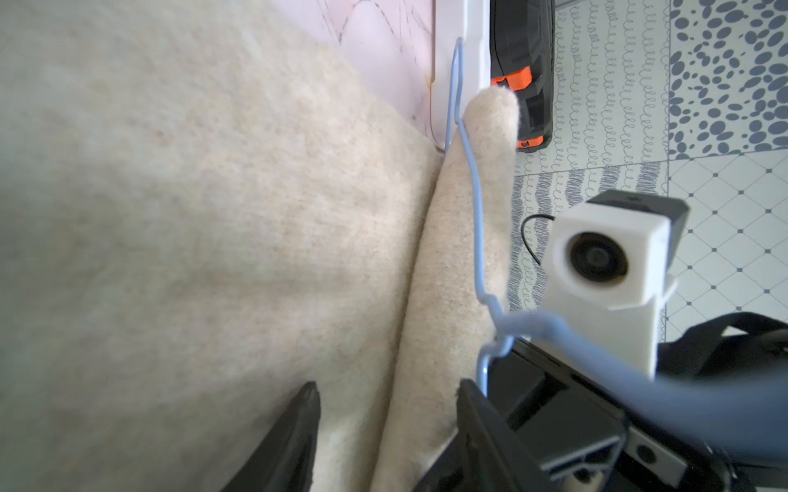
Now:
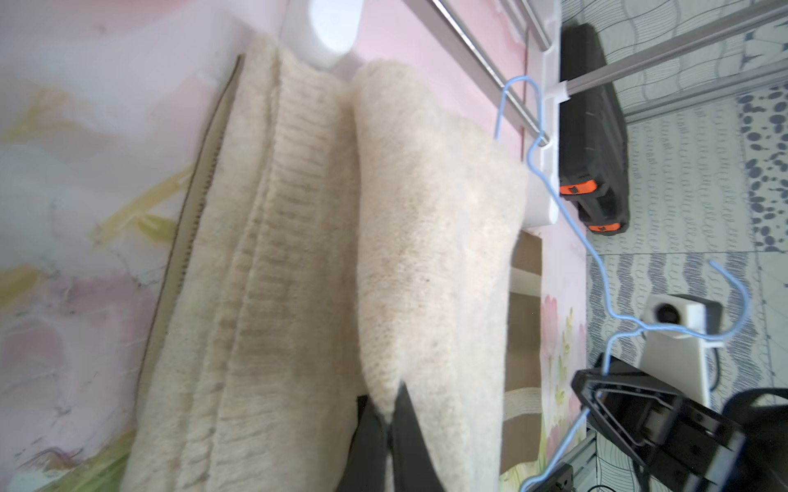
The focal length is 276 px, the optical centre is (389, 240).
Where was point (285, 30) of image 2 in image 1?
out of view
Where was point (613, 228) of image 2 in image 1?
[537, 143]
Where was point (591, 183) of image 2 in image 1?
[526, 74]
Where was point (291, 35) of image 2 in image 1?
out of view
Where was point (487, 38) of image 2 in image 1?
out of view
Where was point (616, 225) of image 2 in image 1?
[540, 139]
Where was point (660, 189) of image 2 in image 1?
[583, 93]
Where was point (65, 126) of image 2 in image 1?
out of view
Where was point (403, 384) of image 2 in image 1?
moved
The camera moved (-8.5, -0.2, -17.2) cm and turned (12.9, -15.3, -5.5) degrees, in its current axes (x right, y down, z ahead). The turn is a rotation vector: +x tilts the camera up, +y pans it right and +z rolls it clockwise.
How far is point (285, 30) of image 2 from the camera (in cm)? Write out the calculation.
Same point in image 1: out of view, so can't triangulate
Depth ≈ 17.2 cm
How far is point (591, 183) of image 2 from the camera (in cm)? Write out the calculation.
Same point in image 1: (526, 74)
Lens distortion: small, but non-square pixels can throw off triangulation
Depth ≈ 47.7 cm
